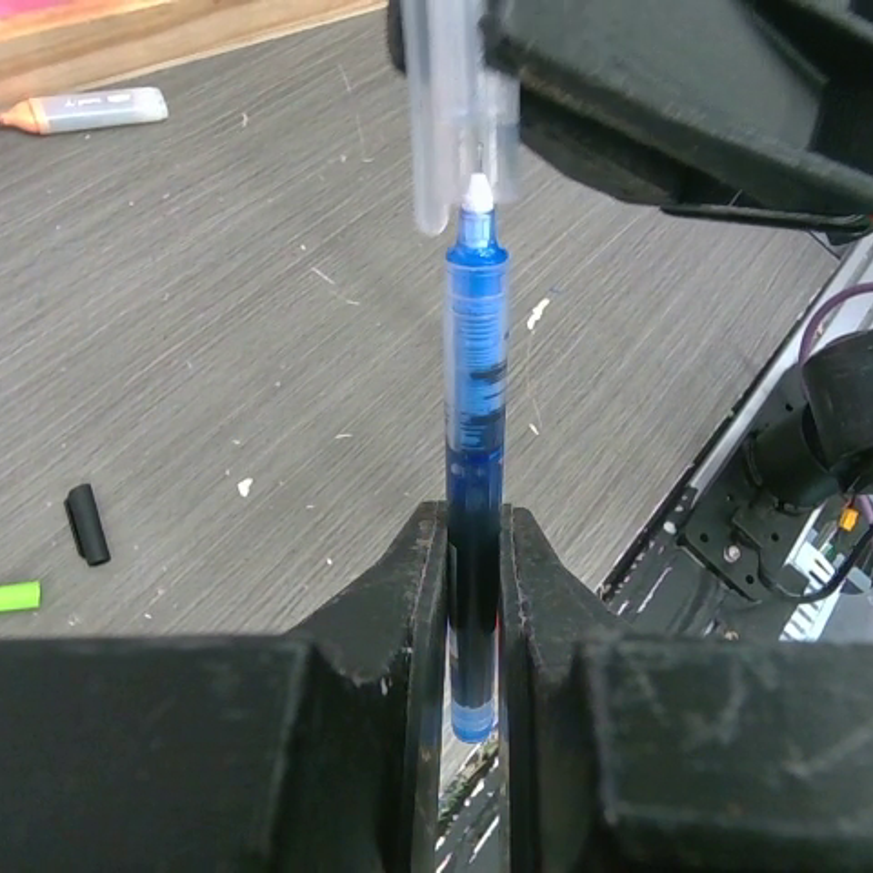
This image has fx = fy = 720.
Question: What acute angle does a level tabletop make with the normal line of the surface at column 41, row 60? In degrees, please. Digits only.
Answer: 4

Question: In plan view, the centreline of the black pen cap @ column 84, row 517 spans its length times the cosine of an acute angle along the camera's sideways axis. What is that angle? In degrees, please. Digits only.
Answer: 67

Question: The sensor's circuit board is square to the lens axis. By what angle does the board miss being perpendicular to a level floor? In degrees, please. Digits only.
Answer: 62

